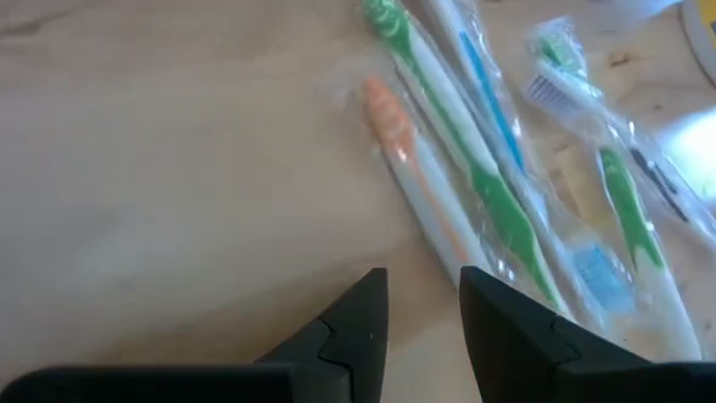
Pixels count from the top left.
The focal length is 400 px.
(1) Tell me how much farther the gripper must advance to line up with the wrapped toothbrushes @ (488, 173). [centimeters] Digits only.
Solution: 4.6
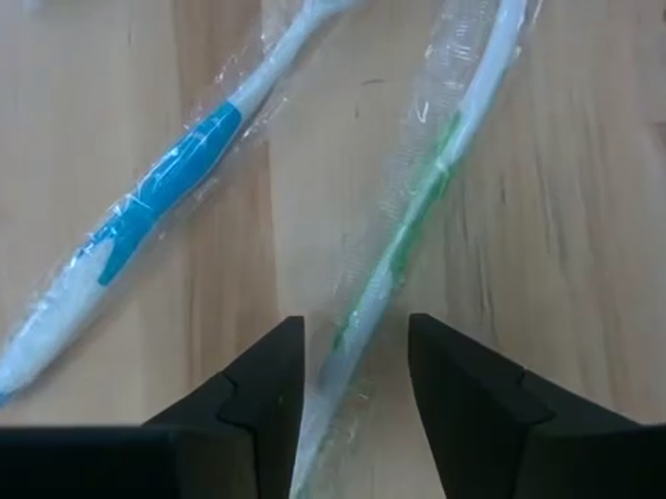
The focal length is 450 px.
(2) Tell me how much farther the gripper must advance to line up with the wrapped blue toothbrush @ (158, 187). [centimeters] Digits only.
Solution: 2.3
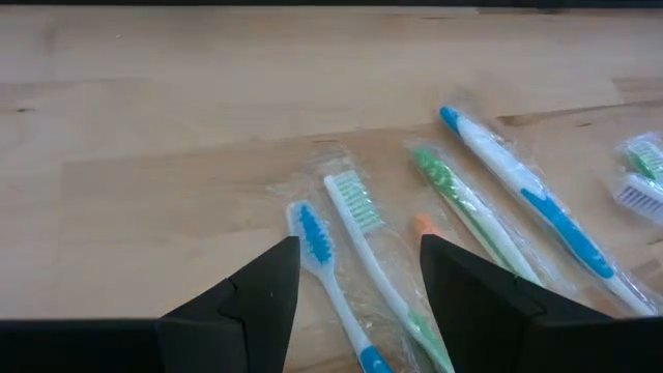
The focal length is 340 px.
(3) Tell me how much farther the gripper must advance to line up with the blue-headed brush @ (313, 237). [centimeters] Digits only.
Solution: 3.5
